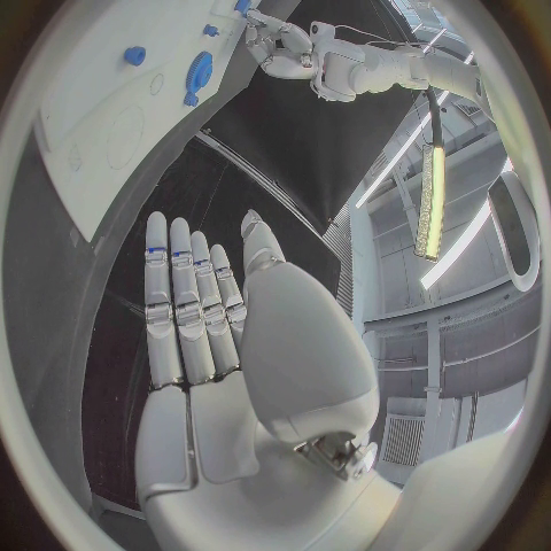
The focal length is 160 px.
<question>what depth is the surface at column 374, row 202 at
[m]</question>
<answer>3.02</answer>
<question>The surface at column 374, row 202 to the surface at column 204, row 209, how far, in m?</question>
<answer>3.76</answer>
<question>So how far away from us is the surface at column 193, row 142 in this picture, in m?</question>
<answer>0.80</answer>
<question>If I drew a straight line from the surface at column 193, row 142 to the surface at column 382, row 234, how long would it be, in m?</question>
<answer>3.41</answer>
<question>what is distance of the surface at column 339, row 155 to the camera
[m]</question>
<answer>1.07</answer>
